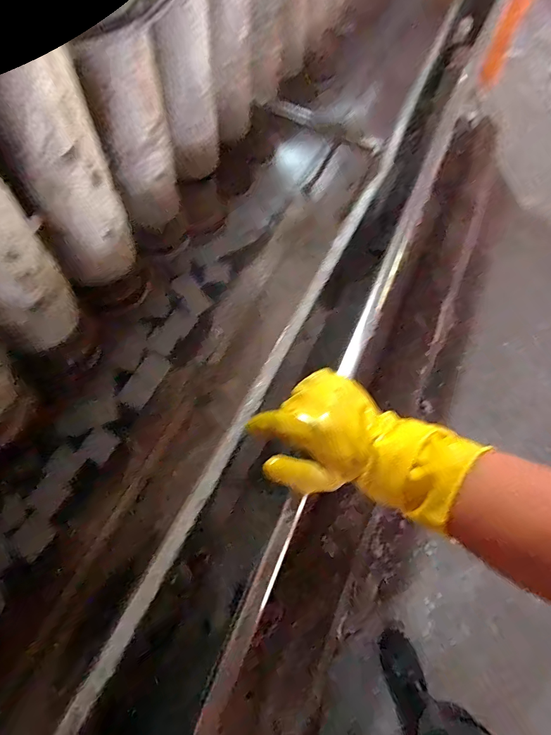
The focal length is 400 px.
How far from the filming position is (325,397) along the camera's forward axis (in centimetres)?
38.1

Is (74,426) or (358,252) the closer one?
(74,426)

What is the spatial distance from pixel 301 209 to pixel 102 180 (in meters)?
0.43

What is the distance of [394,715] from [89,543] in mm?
838

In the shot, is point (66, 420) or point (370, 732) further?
point (370, 732)

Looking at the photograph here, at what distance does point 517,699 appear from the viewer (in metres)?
0.90

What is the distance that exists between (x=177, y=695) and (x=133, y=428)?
0.40 m

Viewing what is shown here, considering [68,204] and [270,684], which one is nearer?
[68,204]

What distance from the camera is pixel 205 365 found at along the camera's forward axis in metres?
0.69

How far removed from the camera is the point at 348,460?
36.1 cm

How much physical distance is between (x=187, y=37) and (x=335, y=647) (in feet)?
3.99

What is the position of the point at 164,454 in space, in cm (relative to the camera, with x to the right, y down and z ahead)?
(-17.6, 13.9, 63.0)

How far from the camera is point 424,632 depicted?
0.99 metres

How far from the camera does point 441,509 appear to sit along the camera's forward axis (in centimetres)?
30.7

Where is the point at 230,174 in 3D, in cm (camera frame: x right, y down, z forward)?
(-8.7, -37.8, 77.4)

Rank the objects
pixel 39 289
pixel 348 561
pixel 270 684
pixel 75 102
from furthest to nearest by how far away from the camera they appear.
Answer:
pixel 348 561
pixel 270 684
pixel 39 289
pixel 75 102

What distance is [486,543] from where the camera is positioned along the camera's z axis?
0.27 metres

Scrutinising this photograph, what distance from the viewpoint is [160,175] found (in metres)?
0.55

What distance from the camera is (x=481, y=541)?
276mm

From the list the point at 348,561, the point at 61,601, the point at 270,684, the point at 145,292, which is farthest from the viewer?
the point at 348,561

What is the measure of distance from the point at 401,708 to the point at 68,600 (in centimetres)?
83.6

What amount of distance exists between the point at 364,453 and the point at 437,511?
0.08 metres

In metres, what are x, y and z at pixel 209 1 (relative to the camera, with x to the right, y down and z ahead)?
(-0.083, -0.463, 0.501)
